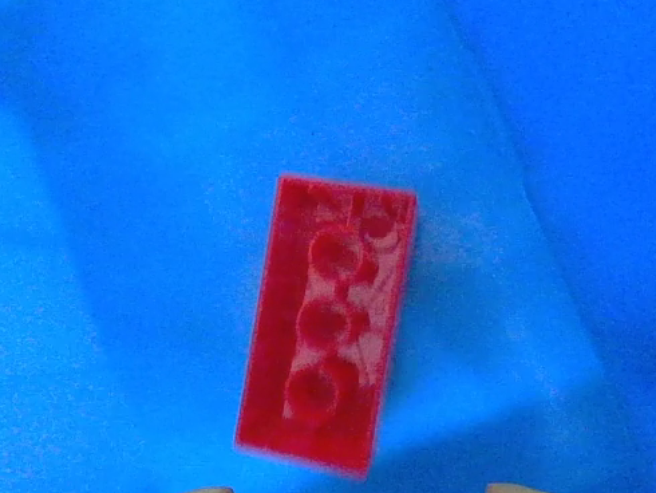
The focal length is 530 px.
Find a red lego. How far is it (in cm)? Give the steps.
Location: (340, 237)
Edges: (304, 458), (350, 184)
Size in the image = √((350 − 304)² + (458 − 184)²) = 278 px
Physical size ≈ 6.3 cm
Distance = focal length × physical size ÷ size in the image = 530 × 6.3 ÷ 278 = 12.0 cm
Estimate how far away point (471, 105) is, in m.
0.13
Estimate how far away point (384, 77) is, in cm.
13.6
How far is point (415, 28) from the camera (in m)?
0.13
